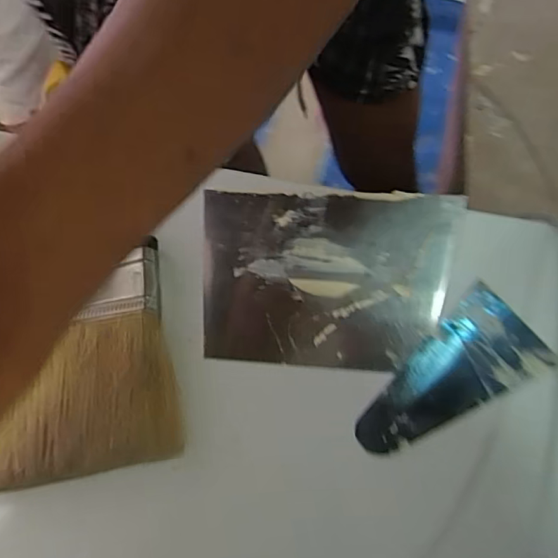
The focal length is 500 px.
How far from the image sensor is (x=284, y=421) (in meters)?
0.24

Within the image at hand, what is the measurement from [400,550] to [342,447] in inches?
2.01

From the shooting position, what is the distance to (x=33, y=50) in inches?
27.92

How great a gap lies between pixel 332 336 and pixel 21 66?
658 mm

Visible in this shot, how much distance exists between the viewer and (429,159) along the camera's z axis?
853 millimetres

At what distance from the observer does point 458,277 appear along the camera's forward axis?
25.3cm

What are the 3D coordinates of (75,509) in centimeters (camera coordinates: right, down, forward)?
(-9.5, 10.9, 23.3)

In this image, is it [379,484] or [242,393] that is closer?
[379,484]

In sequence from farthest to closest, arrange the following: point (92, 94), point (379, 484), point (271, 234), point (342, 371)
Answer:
1. point (271, 234)
2. point (342, 371)
3. point (379, 484)
4. point (92, 94)

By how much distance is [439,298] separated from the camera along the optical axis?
0.25m

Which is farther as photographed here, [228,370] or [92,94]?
[228,370]

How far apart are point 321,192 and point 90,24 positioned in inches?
11.20

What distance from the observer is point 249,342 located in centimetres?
26.1

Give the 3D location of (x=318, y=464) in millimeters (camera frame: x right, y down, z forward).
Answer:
(19, 89, 231)

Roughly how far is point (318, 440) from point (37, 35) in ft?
2.25

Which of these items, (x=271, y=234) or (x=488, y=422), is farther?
(x=271, y=234)

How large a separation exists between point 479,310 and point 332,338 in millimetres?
75

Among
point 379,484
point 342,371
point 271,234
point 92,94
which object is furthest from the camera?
point 271,234

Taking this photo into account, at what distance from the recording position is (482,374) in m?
0.23

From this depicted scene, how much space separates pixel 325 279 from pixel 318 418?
7.3 centimetres

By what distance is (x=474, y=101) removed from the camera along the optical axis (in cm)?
52.6

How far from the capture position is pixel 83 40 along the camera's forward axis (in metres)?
0.45

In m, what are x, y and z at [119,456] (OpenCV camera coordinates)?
(-0.073, 0.082, 0.229)
